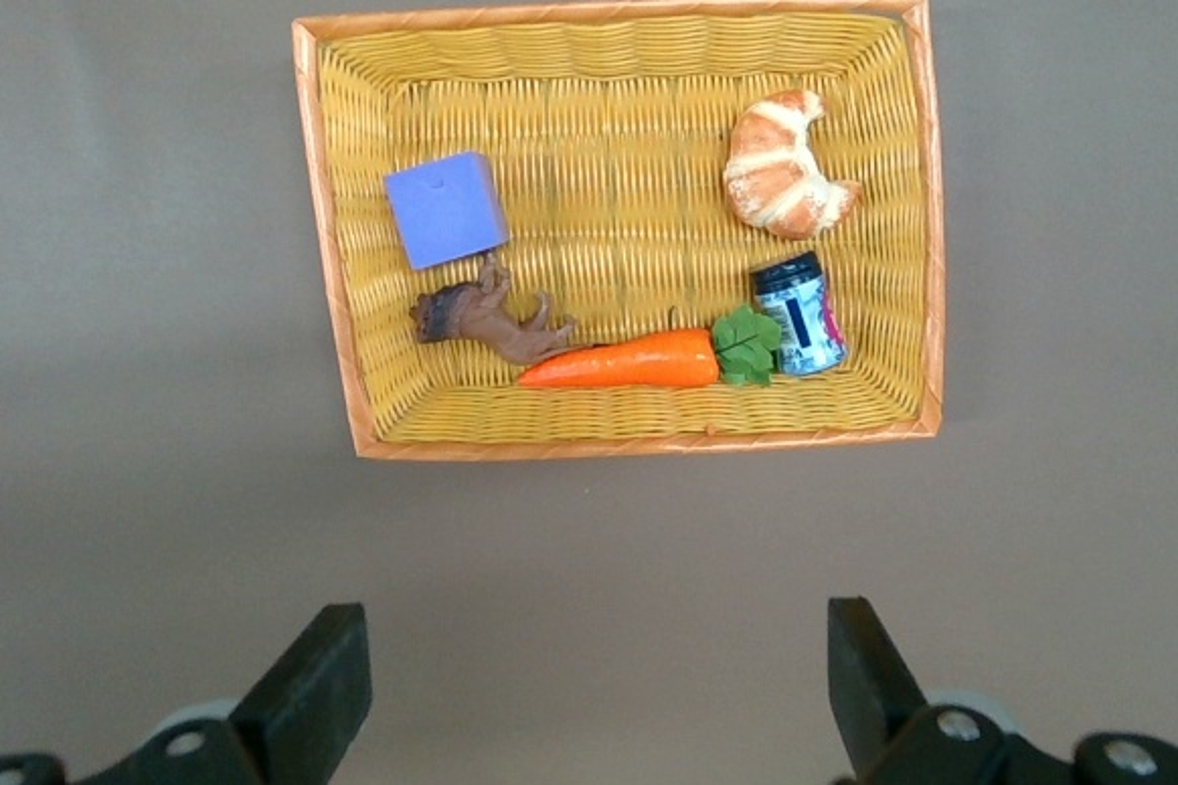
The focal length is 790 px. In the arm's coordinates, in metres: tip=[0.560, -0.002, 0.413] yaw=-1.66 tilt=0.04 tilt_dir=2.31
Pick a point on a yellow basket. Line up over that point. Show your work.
Yellow basket: at (620, 423)
Going straight down, the gripper lands at: (646, 328)
Error right in the image ≈ -0.018 m
Error up in the image ≈ -0.059 m
Image right, in the arm's axes = (cos(yaw), sin(yaw)) = (cos(-1.66), sin(-1.66)) = (-0.089, -0.996)
Image up, in the arm's axes = (-sin(yaw), cos(yaw)) = (0.996, -0.089)
Move = error right × image right + error up × image up = -0.018 × (-0.089, -0.996) + (-0.059) × (0.996, -0.089) = (-0.057, 0.023) m
Goal = tip + move = (0.560, -0.002) + (-0.057, 0.023) = (0.503, 0.021) m
Length of the move = √((-0.057)² + 0.023²) = 0.061 m
Lined up to begin with (within 0.02 m)? 0.061 ≥ 0.02, so no
